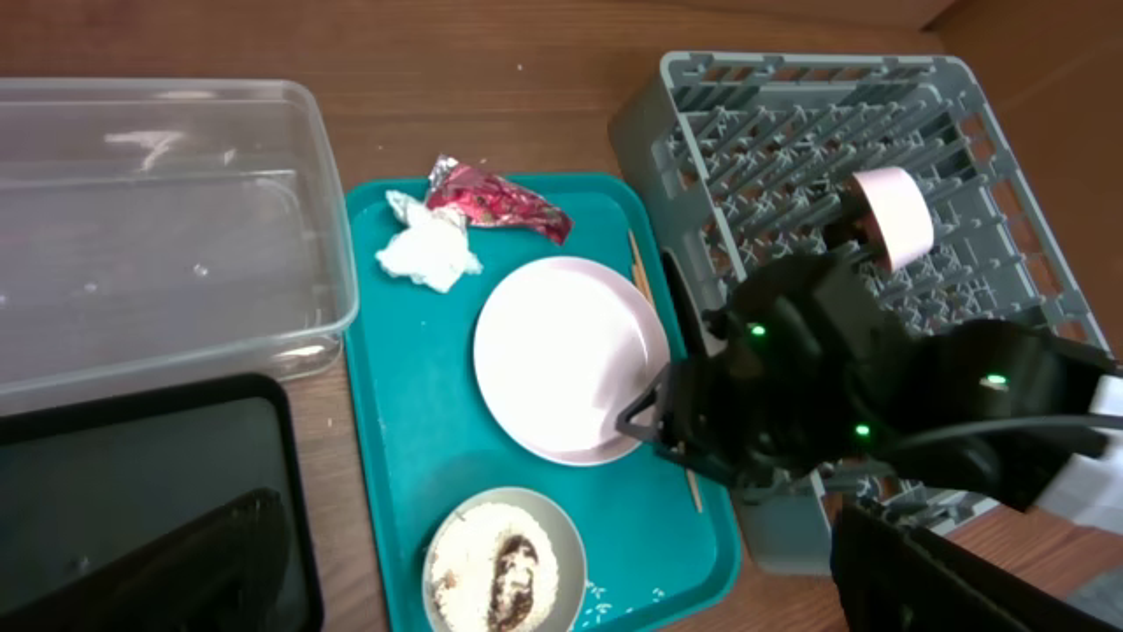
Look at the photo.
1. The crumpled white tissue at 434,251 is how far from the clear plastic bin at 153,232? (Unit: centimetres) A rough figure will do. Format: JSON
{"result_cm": 21}
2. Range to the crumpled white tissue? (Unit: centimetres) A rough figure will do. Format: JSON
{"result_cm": 47}
